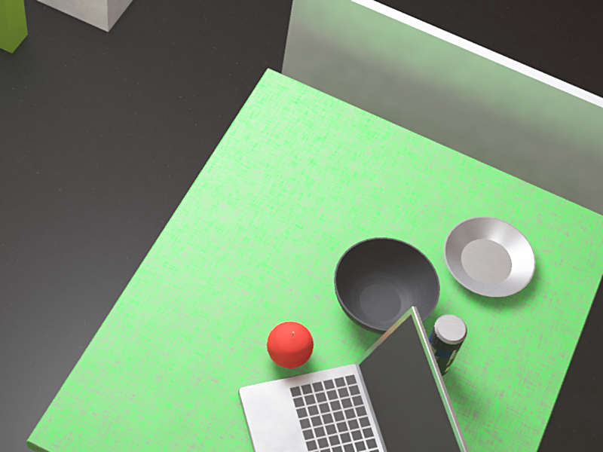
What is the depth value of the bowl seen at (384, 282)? 6.7 ft
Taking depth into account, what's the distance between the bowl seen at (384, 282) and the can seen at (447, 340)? 0.7 ft
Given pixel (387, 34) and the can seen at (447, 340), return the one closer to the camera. The can seen at (447, 340)
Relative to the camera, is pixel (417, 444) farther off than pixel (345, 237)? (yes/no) No
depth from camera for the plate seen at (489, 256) 6.9 ft
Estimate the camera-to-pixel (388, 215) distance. 7.0 ft
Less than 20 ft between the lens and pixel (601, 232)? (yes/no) Yes
